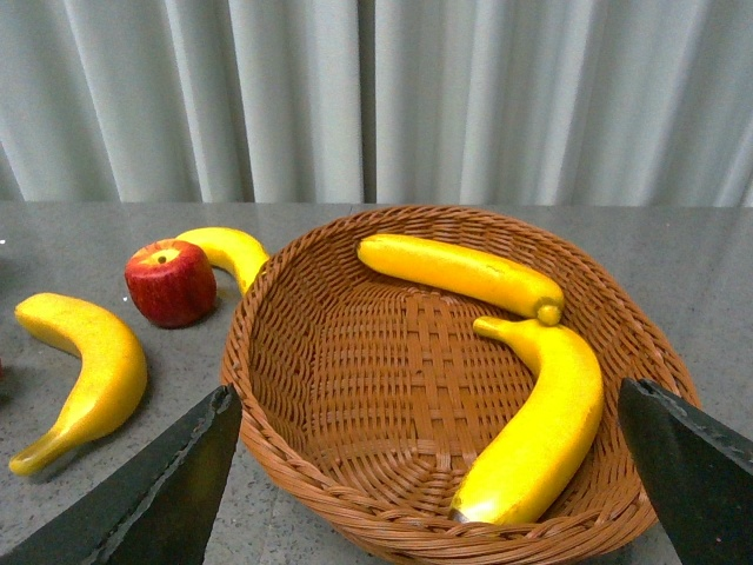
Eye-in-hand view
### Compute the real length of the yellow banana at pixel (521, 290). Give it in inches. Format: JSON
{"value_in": 6.9}

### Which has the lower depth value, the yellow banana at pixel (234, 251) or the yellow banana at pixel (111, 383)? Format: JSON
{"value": "yellow banana at pixel (111, 383)"}

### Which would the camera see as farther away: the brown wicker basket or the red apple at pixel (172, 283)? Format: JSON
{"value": "red apple"}

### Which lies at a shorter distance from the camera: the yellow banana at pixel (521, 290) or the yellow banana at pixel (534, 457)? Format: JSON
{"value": "yellow banana at pixel (534, 457)"}

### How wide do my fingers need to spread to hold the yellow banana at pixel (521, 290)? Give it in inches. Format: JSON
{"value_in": 1.5}

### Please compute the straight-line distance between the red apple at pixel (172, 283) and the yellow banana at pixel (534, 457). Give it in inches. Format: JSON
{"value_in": 11.6}

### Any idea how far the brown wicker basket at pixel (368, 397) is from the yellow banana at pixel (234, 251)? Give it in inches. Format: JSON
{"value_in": 8.5}

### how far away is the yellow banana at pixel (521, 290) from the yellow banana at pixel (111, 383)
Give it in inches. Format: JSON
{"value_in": 11.3}

